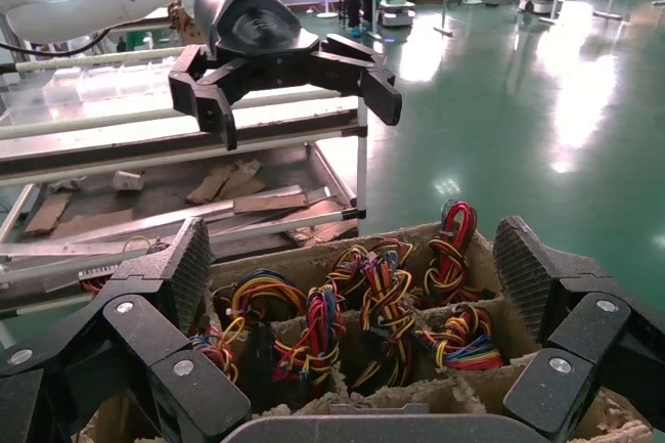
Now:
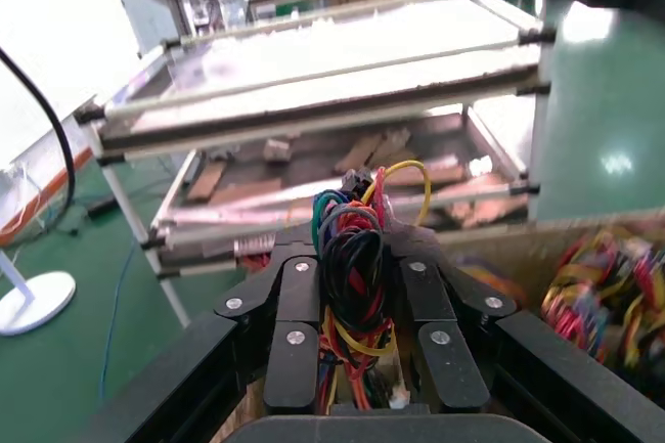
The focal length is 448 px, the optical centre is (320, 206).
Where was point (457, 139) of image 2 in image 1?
[302, 170]
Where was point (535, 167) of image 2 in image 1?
[360, 195]
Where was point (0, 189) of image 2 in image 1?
out of view
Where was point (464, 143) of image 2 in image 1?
[308, 173]
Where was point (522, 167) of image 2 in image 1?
[352, 195]
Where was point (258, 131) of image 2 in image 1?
[105, 164]
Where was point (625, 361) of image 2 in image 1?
[362, 330]
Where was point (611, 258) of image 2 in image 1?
[356, 263]
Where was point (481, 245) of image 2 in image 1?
[278, 259]
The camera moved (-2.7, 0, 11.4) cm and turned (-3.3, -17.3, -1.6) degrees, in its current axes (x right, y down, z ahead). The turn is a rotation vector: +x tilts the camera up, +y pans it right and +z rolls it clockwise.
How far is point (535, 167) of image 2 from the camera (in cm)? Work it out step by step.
In image 1: (360, 195)
Lens distortion: small
With the camera's turn undone = (360, 195) rotated by (3.3, 17.3, 1.6) degrees = (506, 170)
Parallax in x = 506 − 535 = -29 px
Pixels from centre = 506 − 320 = 186 px
Depth = (focal length × move right − pixels from centre × move ahead) / parallax = (448 × (-2.7) − 186 × 11.4) / (-29) = (-1209.6 − 2120.4) / (-29) = -3330 / (-29) = 114.8 cm
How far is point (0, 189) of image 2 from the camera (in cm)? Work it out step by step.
In image 1: out of view, so can't triangulate
Estimated depth ≈ 241.1 cm
